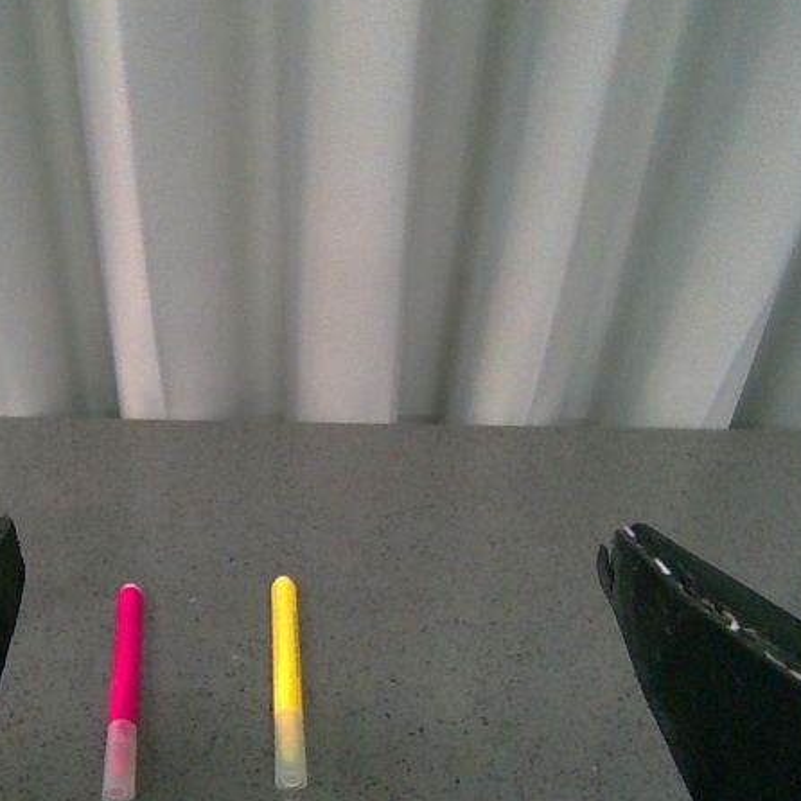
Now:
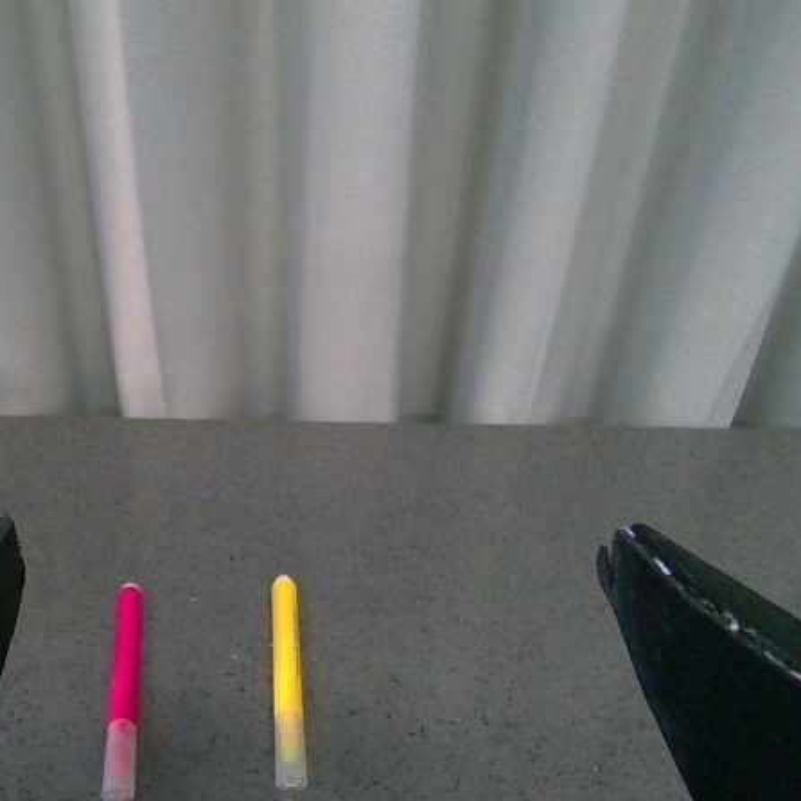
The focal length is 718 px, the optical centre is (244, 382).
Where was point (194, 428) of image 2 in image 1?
[194, 429]
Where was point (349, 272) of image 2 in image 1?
[348, 273]
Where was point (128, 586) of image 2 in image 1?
[128, 587]
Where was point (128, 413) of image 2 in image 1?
[128, 415]
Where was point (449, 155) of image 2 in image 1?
[449, 156]
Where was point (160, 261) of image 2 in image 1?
[160, 262]
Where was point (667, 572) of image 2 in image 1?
on the gripper
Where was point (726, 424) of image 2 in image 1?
[724, 425]
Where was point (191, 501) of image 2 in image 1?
[190, 502]
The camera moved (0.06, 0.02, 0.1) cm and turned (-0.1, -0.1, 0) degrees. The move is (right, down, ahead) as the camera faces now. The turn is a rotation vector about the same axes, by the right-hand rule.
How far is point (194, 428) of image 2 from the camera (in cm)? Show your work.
In image 1: (194, 429)
Lens distortion: small
Without the rotation = (194, 429) rotated by (0.1, 0.1, 0) degrees = (195, 428)
Parallax in x = 195 - 194 = 1 px, too small to triangulate
Depth ≈ 64.4 cm
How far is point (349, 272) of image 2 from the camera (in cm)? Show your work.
In image 1: (348, 273)
Lens distortion: small
Without the rotation = (348, 273) rotated by (0.1, 0.1, 0) degrees = (349, 272)
Parallax in x = 349 - 349 = 0 px, too small to triangulate
Depth ≈ 59.0 cm
